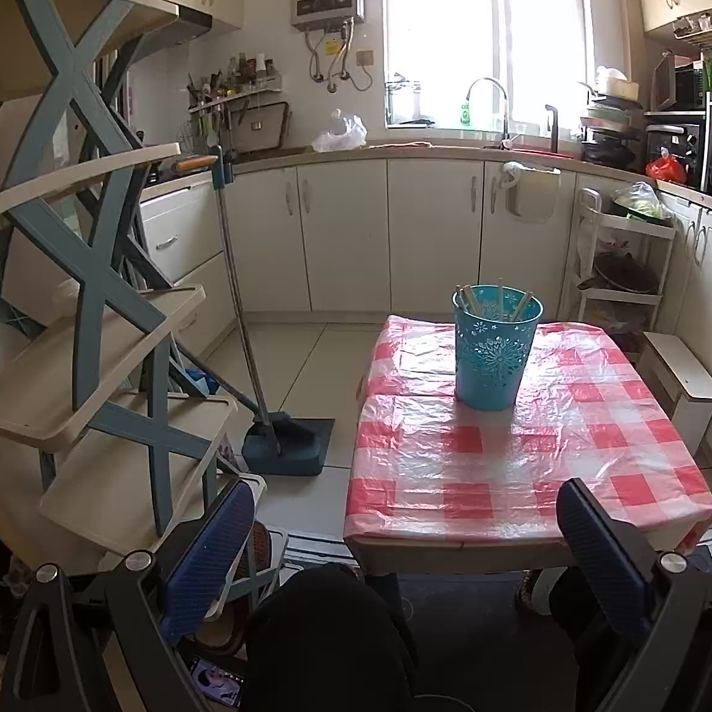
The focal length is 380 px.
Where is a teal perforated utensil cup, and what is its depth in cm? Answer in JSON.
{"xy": [496, 353], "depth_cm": 49.6}
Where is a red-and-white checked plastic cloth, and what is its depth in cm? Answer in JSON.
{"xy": [528, 456], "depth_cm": 48.2}
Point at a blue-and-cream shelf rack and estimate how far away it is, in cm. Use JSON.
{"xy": [98, 344], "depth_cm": 21.4}
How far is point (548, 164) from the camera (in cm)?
118.8
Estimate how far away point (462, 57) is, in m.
1.406
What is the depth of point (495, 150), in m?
1.195
